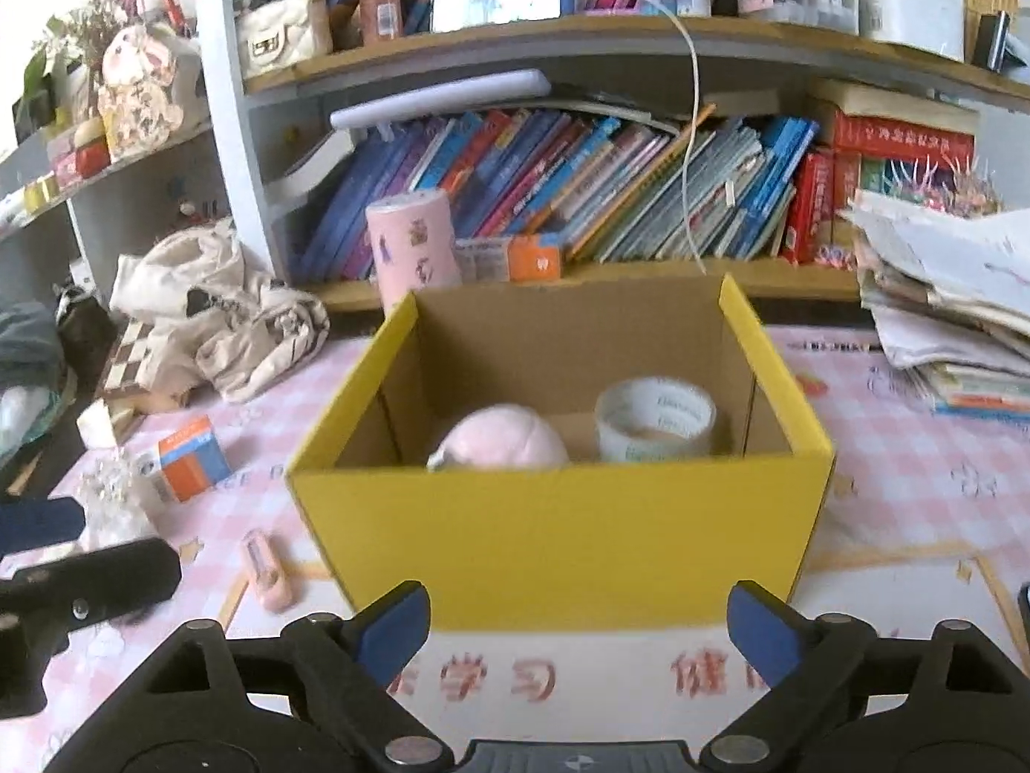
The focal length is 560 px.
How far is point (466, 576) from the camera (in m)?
0.267
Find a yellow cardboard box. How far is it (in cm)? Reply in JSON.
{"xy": [587, 544], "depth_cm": 25.0}
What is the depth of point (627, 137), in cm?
55.4
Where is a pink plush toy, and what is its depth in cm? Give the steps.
Position in the image: (501, 436)
Edges: (446, 436), (559, 436)
Size in the image = 559 - 446 = 113 px
Real size ≈ 6.5 cm
Depth = focal length · real size / size in the image = 560 · 6.5 / 113 = 32.2 cm
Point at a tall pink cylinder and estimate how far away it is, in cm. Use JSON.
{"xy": [410, 228], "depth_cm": 47.0}
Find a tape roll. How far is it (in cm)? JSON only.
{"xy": [650, 420], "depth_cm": 40.9}
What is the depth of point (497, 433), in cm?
30.4
